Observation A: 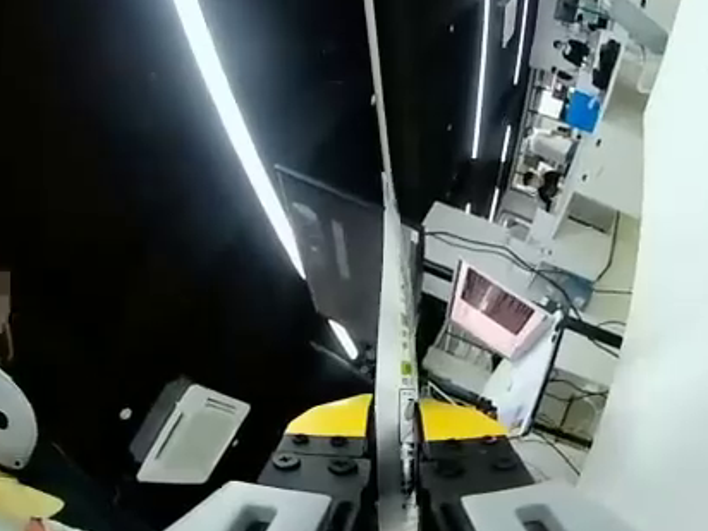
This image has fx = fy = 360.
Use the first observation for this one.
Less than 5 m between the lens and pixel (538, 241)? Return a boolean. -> true
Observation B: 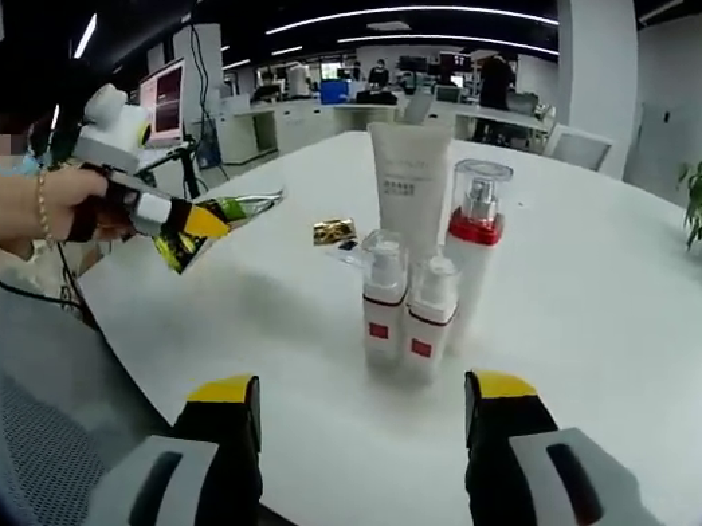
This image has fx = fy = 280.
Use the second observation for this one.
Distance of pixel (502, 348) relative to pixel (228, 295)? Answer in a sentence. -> The 3D distance between pixel (228, 295) and pixel (502, 348) comes to 0.32 m.
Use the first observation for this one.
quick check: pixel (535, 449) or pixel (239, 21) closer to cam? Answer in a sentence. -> Of the two, pixel (535, 449) and pixel (239, 21), the one nearest the camera is pixel (535, 449).
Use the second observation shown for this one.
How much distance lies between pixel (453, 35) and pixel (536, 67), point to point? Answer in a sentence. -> The distance of pixel (453, 35) from pixel (536, 67) is about 1.80 m.
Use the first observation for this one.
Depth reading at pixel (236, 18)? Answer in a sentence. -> Pixel (236, 18) appears at a camera distance of 1.79 m.
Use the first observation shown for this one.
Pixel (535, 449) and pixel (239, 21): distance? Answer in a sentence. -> In the real scene, pixel (535, 449) and pixel (239, 21) are separated by 2.93 m, point to point.
